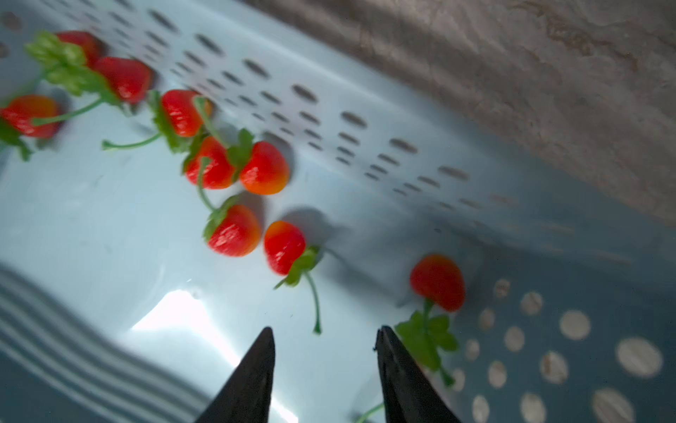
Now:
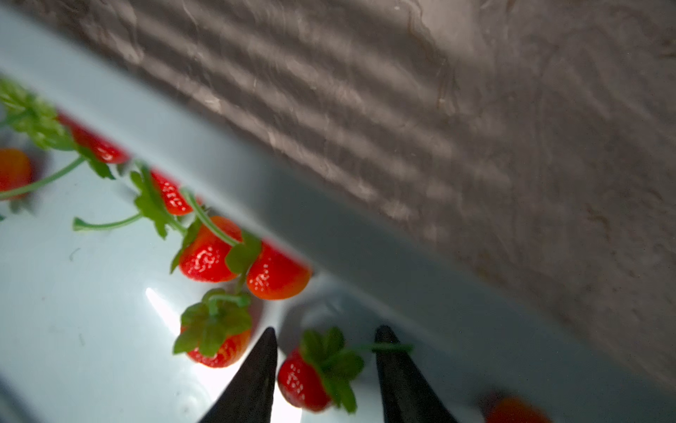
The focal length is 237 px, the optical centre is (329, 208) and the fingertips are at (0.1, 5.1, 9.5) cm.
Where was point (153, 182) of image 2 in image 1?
[164, 107]
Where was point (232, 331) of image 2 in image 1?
[235, 218]
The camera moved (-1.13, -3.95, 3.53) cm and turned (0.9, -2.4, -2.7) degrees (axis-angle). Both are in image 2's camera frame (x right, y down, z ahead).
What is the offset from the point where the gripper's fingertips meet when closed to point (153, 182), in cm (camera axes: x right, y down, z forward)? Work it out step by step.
Same point in image 1: (164, 107)
Lens distortion: small, but non-square pixels can throw off triangulation
Estimated depth ≈ 8.8 cm
Right of the camera = (x − centre x) × depth ÷ focal length = (153 − 329) × 8.8 ÷ 237 = -6.5 cm
Down from the camera = (y − centre y) × depth ÷ focal length = (182 − 208) × 8.8 ÷ 237 = -1.0 cm
Offset = (right, down, depth) − fingertips = (-6.5, -1.0, 8.8) − (0.1, 5.1, 9.5) = (-6.6, -6.1, -0.7) cm
Between the fingers? no
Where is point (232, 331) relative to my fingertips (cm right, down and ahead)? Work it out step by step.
Same point in image 1: (235, 218)
Lens distortion: small
Corrected for the turn = (235, 218) rotated by (-0.9, 2.4, 2.7) degrees = (246, 217)
Disparity in y = 217 − 331 = -114 px
Pixels from centre = 217 − 208 = 9 px
Depth = (focal length × move down − pixels from centre × move ahead) ÷ disparity = (237 × (-3.95) − 9 × 3.53) ÷ (-114) = (-936.15 − 31.77) ÷ (-114) = -967.92 ÷ (-114) = 8.5 cm
Right of the camera ≈ -3.5 cm
Down from the camera ≈ 4.1 cm
Offset = (right, down, depth) − fingertips = (-3.5, 4.1, 8.5) − (0.1, 5.1, 9.5) = (-3.6, -1.0, -1.0) cm
Between the fingers? maybe
